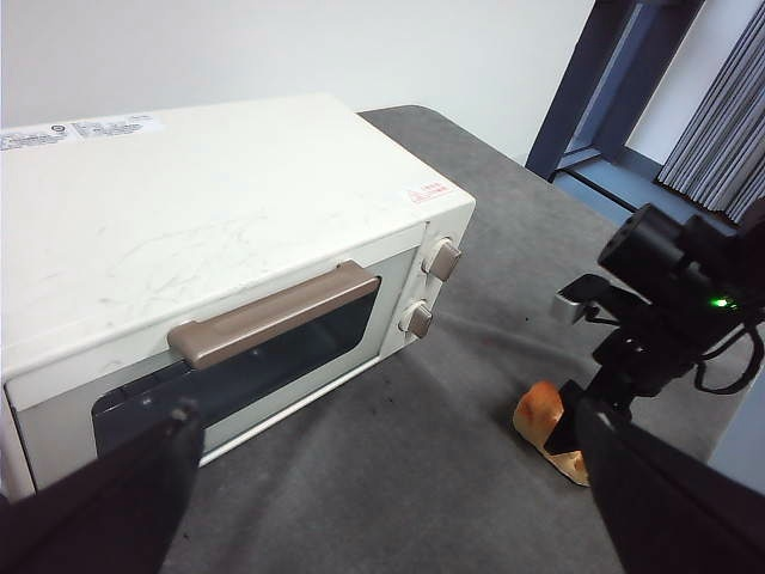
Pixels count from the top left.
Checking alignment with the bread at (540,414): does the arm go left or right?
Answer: Right.
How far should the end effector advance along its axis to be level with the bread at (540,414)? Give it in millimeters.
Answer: ~341 millimeters.
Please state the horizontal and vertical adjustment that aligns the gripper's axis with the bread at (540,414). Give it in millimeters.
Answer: 142 millimeters right, 225 millimeters down.
